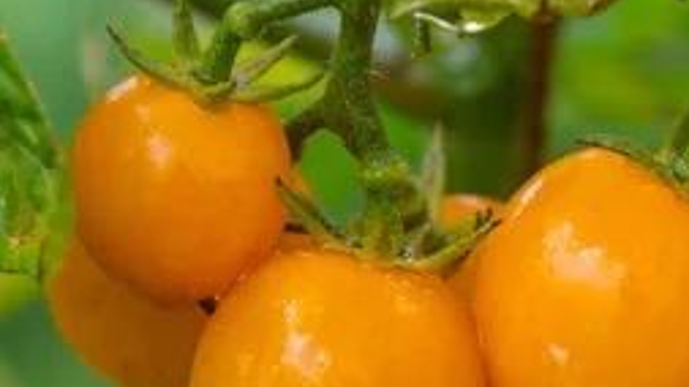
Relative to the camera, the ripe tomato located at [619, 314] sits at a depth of 289 mm.
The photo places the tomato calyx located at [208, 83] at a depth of 304 mm.
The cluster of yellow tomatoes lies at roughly 290 mm from the camera.
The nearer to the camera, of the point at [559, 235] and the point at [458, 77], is the point at [559, 235].
